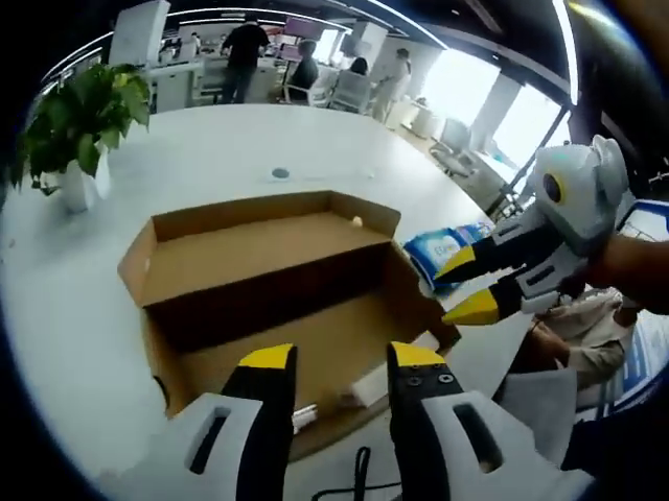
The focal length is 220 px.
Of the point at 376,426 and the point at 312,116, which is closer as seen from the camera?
the point at 376,426

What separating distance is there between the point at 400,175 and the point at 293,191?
14.37 inches

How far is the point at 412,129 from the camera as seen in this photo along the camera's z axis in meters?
4.066

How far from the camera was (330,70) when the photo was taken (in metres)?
2.013

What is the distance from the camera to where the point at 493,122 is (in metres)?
3.116

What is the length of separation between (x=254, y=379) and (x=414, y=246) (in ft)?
1.115

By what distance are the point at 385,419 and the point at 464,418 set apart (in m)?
0.223

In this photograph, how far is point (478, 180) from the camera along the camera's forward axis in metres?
2.108

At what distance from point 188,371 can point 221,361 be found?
42 mm

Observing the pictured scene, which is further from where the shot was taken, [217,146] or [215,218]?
[217,146]

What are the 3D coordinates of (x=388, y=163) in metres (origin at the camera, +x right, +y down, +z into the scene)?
(0.149, -0.278, 0.670)

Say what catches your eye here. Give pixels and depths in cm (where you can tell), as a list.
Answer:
- table (220, 146): 45.7 cm
- brown cardboard shoe box (261, 273): 18.8 cm
- potted plant (75, 117)
- blue soft pack (443, 248): 39.0 cm

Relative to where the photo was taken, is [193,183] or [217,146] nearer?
[193,183]

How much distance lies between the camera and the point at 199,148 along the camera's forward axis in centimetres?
42.7

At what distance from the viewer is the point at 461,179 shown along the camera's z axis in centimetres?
235.7

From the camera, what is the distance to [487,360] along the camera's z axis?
0.298m

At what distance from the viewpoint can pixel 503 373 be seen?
0.287 metres

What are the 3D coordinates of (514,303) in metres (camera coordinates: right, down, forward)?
(0.124, 0.039, 0.120)
